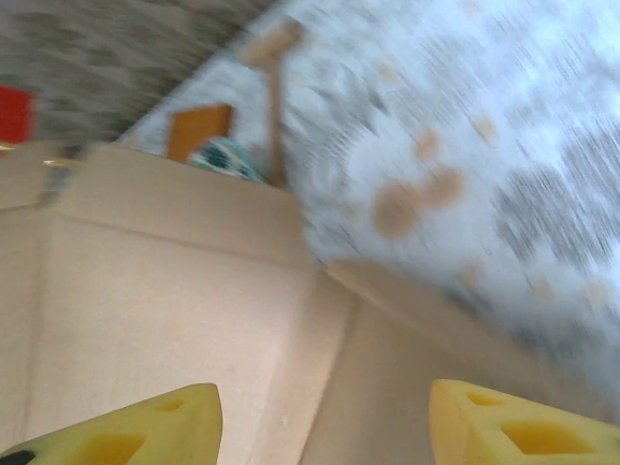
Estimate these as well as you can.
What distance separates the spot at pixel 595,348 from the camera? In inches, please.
9.1 inches
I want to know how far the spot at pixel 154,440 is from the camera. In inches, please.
2.6 inches
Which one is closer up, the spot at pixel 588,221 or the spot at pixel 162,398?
The spot at pixel 162,398
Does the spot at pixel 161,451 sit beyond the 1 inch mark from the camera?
Yes
